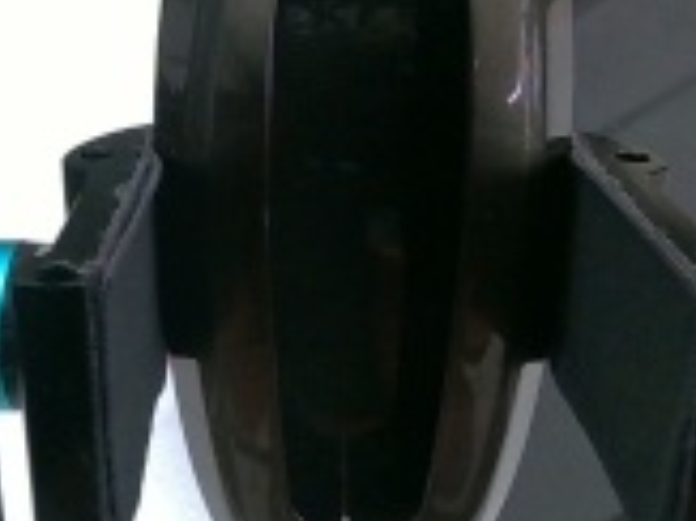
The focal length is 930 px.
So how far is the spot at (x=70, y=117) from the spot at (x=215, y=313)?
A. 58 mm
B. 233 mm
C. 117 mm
B
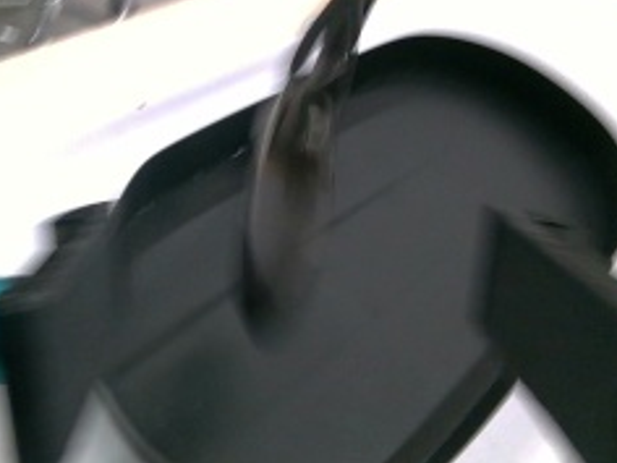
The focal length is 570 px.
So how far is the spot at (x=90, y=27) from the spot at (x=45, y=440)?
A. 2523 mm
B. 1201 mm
B
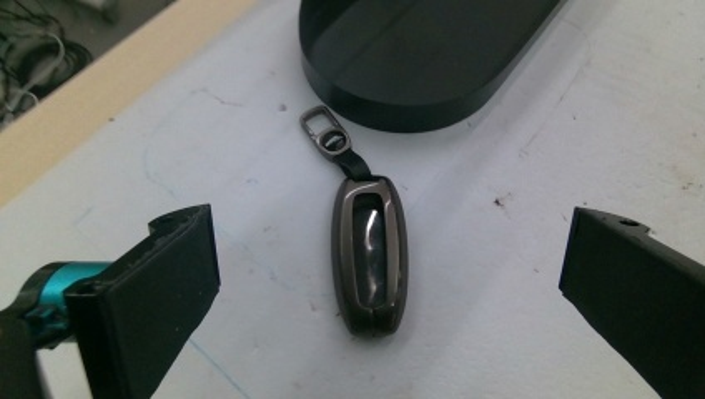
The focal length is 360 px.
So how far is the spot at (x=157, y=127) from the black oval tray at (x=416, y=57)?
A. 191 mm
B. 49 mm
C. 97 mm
A
